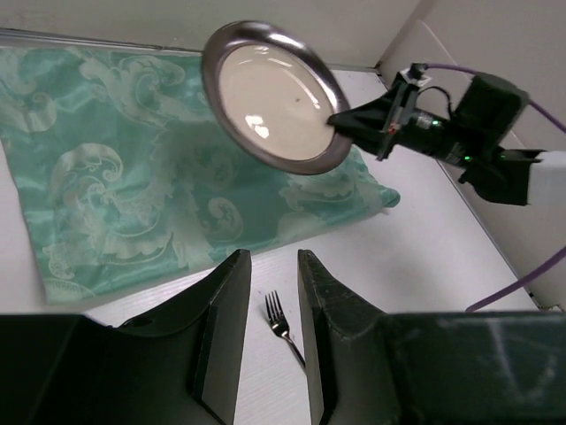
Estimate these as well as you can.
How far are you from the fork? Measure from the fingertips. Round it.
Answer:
About 32 centimeters straight-line.
